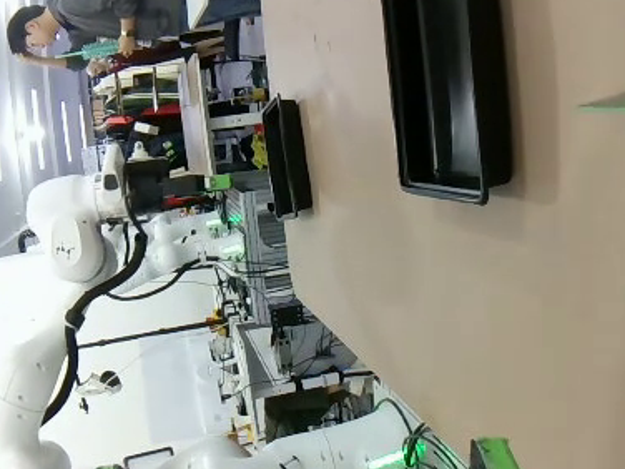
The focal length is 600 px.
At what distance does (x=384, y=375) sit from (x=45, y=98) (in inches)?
288.65

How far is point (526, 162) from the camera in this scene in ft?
1.220

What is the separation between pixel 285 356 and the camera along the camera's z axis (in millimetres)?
3222

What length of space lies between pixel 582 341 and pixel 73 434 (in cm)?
296.1

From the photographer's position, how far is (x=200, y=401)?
8.679 feet

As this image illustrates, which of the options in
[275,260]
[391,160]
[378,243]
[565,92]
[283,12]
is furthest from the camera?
[275,260]

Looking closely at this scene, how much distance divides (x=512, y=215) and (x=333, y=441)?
71.7cm

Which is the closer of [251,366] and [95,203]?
[95,203]

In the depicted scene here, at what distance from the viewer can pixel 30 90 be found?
20.271 feet

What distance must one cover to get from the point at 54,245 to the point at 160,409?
6.155 ft

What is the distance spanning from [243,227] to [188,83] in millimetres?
667

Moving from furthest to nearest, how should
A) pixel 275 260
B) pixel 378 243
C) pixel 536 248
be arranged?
pixel 275 260 → pixel 378 243 → pixel 536 248

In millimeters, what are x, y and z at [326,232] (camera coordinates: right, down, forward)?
(20, -4, 843)

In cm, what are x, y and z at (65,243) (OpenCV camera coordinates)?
(-39.7, 0.8, 91.6)

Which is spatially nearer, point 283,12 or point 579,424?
point 579,424

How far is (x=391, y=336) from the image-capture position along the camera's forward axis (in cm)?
65.8

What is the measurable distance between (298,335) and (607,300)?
3.005 metres

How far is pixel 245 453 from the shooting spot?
39.17 inches

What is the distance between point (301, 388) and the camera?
2.798 meters

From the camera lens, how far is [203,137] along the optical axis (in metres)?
2.407

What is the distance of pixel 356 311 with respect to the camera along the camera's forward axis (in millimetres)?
772

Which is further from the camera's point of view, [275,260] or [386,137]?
[275,260]

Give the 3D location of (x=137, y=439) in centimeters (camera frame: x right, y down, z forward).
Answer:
(-87.6, 99.5, 276.8)
